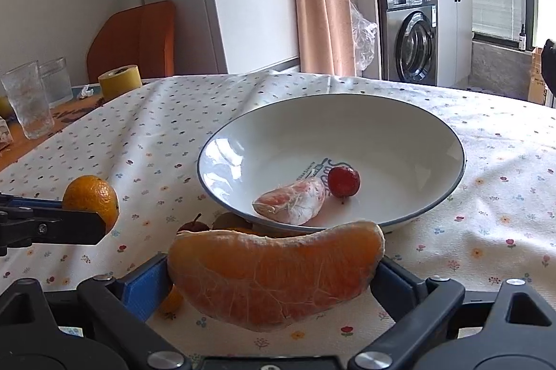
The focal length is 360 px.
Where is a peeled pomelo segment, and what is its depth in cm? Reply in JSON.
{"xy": [277, 278], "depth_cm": 11.8}
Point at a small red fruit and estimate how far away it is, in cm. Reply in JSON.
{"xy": [343, 181], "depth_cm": 25.0}
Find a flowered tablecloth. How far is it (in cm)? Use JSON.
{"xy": [521, 193], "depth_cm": 23.3}
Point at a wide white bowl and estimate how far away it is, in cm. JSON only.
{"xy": [426, 126], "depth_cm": 28.2}
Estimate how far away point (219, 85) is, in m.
0.565
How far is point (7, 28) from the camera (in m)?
0.965
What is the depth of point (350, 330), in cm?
17.0
